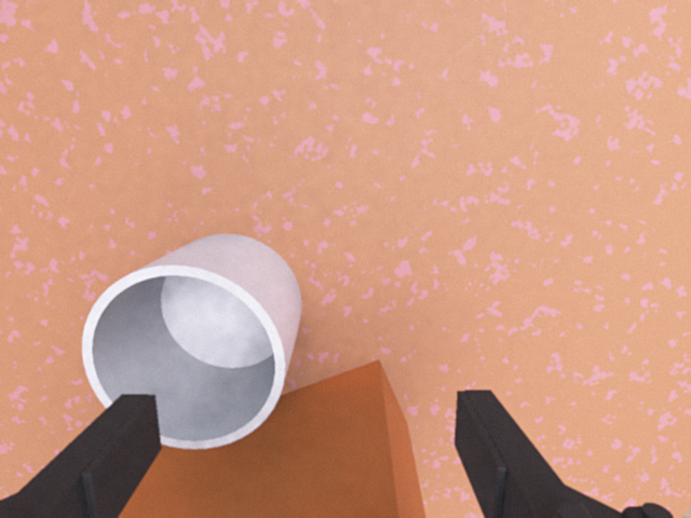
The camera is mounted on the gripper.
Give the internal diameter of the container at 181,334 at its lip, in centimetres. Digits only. 6.9
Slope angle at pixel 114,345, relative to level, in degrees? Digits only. 90
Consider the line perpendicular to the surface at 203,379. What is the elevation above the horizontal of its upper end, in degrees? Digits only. 1
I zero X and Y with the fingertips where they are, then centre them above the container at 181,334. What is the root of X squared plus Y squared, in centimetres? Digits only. 5.0
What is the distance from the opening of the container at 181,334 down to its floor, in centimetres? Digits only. 5.5
